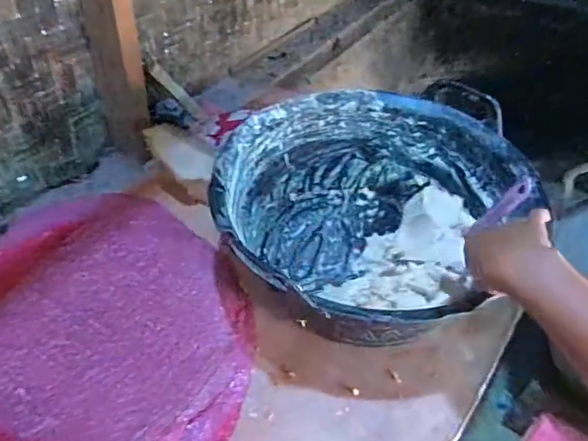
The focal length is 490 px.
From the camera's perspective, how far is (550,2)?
6.067 ft

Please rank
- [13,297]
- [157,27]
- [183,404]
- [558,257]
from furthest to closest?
[157,27], [13,297], [183,404], [558,257]

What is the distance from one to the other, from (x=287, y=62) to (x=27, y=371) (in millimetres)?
1080

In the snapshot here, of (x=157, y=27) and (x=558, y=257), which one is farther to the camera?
(x=157, y=27)

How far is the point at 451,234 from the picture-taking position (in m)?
0.70

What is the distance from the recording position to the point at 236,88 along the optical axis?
52.31 inches

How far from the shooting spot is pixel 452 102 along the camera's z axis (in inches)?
30.49

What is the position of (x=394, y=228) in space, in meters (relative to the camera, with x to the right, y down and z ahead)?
(0.163, 0.013, 0.819)

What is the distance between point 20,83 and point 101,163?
25.8cm

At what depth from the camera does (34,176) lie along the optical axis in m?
0.96

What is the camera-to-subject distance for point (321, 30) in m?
1.55

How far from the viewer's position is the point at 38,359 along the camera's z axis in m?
0.63

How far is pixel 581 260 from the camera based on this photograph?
2.289 feet

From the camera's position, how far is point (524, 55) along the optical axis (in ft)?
6.43

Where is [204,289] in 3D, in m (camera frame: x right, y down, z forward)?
(-0.131, 0.100, 0.717)

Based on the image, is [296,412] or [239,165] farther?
[239,165]

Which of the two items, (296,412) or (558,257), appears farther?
(296,412)

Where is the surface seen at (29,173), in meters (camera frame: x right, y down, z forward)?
(-0.521, -0.092, 0.948)

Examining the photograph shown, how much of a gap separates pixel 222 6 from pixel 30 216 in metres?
0.68

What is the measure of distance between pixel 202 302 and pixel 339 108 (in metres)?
0.38

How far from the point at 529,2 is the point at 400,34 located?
47.0 centimetres

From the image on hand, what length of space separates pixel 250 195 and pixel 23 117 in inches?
18.84

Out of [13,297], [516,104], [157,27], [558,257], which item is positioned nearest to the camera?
[558,257]
